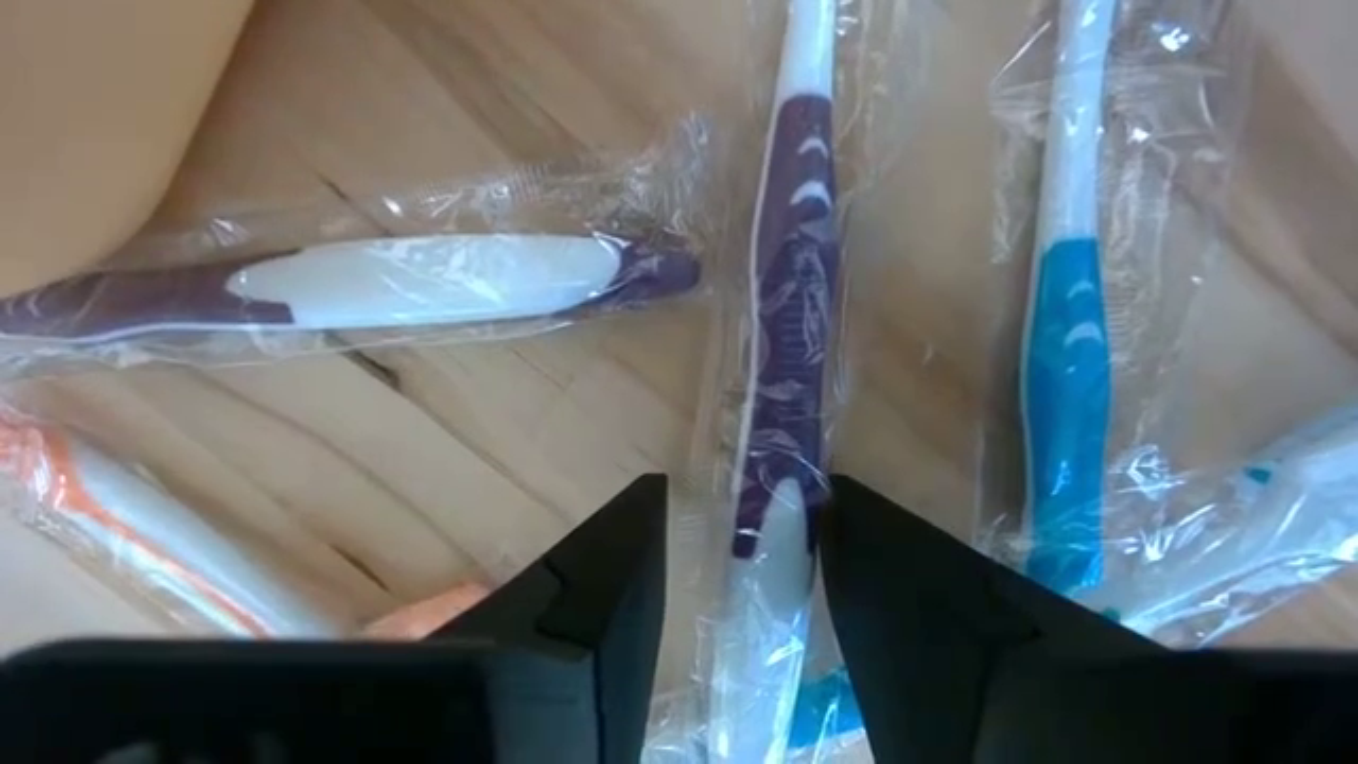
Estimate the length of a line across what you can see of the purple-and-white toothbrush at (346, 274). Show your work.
Physical size ≈ 1.3 cm
Opposite edges: (345, 243), (350, 328)
Size in pixels = √((350 − 345)² + (328 − 243)²) = 85 px
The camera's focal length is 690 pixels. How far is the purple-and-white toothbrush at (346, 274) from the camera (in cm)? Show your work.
Depth = focal length × physical size / size in pixels = 690 × 1.3 / 85 = 10.6 cm
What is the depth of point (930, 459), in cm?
10.2
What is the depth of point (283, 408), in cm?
11.8
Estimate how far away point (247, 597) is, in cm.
12.7
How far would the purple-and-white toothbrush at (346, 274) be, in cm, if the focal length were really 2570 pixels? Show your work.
Depth = focal length × physical size / size in pixels = 2570 × 1.3 / 85 = 39.3 cm
